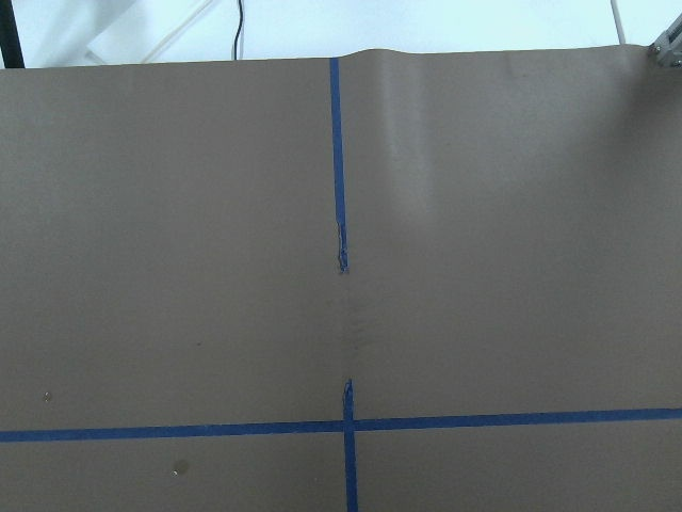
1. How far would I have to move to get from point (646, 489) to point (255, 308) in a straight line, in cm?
I get 39.7 cm.
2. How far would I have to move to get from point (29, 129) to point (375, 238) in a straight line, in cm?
I get 40.4 cm.
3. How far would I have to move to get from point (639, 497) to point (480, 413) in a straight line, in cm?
I get 15.7 cm.
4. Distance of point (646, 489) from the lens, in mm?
444 mm from the camera.
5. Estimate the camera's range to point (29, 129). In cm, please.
Estimated at 55.1 cm.
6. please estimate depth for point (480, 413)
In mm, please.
It's 464 mm away.
